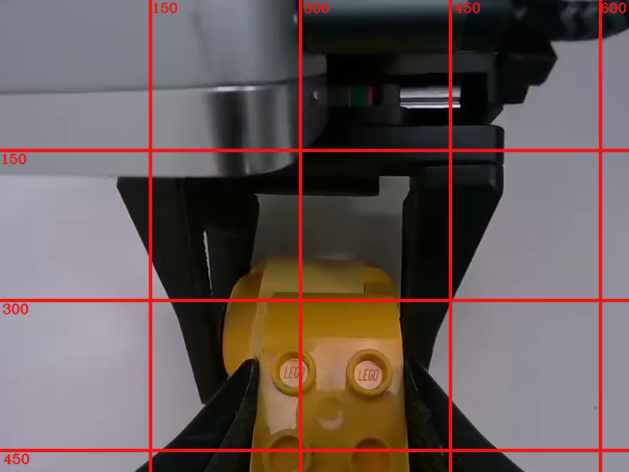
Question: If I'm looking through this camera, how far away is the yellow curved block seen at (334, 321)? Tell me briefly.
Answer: Looks like 9.3cm.

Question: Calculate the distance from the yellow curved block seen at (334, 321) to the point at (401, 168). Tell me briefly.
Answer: Looks like 4.0cm.

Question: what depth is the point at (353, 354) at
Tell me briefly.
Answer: That's 8.9cm.

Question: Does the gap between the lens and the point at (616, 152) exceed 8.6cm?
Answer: yes

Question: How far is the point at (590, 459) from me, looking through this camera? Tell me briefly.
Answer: It's roughly 12.6cm from the lens.

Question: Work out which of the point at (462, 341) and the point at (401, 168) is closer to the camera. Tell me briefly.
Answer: Closer: the point at (401, 168)

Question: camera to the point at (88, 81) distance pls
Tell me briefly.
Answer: I'd say 4.6cm.

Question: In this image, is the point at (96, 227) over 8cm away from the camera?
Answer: yes

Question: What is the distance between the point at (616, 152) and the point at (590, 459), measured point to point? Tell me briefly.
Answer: Around 13.8cm.

